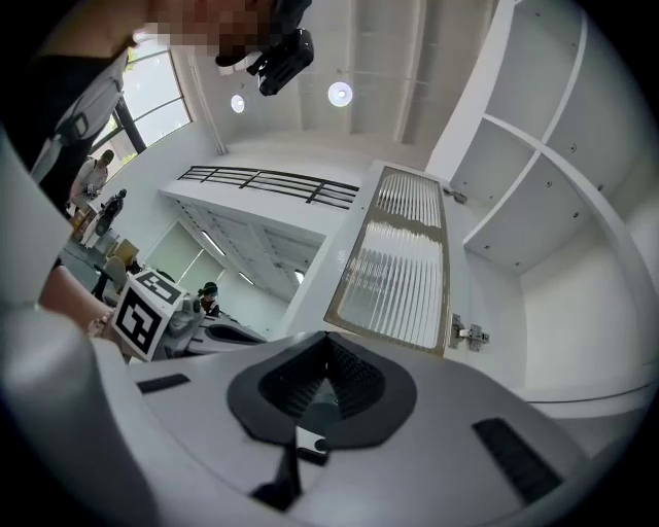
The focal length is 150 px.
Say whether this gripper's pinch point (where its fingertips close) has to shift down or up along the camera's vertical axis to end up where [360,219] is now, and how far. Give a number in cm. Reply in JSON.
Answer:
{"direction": "up", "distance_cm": 14.4}

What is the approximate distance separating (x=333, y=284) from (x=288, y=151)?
14.463 feet

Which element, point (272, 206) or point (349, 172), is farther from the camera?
point (349, 172)

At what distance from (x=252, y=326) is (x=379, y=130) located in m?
7.610

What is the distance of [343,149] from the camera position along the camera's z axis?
10.801 ft

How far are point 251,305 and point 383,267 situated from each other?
6640 mm

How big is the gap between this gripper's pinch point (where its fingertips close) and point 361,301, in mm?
162

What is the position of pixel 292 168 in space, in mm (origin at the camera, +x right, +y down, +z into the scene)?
(-811, -1978, 3092)

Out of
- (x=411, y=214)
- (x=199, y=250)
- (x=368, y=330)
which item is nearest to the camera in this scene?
(x=368, y=330)

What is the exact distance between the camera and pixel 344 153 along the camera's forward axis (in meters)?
3.269

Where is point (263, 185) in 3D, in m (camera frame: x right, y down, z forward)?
(-1.289, -1.401, 2.711)

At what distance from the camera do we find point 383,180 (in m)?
0.451

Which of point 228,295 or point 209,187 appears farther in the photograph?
point 228,295

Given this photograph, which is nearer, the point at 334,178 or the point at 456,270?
the point at 456,270

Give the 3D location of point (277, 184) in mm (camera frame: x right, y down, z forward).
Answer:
(-959, -1348, 2615)

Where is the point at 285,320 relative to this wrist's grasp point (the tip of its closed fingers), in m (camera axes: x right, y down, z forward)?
(-0.382, 0.495, 1.181)

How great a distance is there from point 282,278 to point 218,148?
4746 millimetres

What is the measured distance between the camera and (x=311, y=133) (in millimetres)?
3530

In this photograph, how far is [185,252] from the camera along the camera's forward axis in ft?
15.203

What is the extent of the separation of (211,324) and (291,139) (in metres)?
4.849

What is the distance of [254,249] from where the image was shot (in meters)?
3.532

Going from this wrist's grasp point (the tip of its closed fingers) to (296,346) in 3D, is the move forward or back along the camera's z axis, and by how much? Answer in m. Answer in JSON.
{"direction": "back", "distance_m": 0.025}

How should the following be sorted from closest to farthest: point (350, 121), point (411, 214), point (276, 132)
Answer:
point (411, 214) → point (350, 121) → point (276, 132)

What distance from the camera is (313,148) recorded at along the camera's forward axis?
3.403 m

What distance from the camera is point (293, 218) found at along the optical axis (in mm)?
1969

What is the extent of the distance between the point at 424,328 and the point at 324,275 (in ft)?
0.651

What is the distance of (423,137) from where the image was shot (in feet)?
9.601
